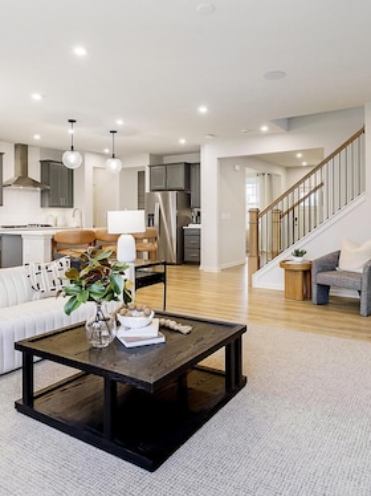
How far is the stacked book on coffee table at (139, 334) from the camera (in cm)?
216.4
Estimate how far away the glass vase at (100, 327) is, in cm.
213.9
